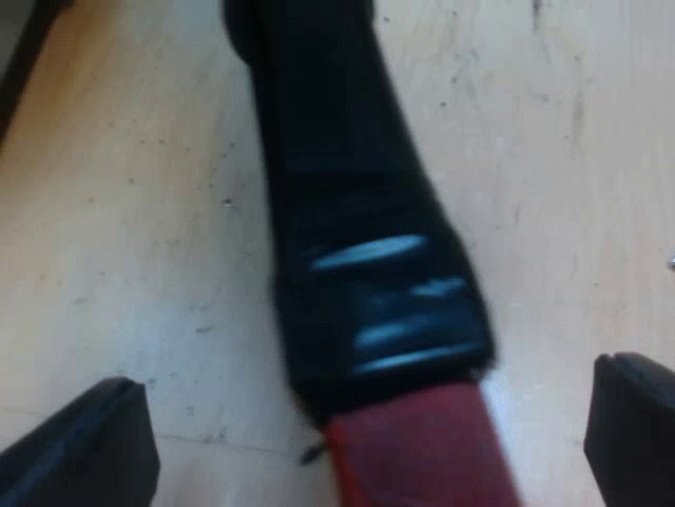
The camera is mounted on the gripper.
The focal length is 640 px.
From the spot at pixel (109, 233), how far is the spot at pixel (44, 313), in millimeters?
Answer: 39mm
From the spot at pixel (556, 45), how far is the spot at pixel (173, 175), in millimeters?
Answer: 175mm
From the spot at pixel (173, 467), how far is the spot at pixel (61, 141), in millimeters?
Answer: 145mm
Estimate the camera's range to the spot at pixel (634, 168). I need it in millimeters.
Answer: 262mm
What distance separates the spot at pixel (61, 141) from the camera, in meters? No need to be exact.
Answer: 0.27m
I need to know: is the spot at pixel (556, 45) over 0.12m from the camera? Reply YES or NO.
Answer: YES
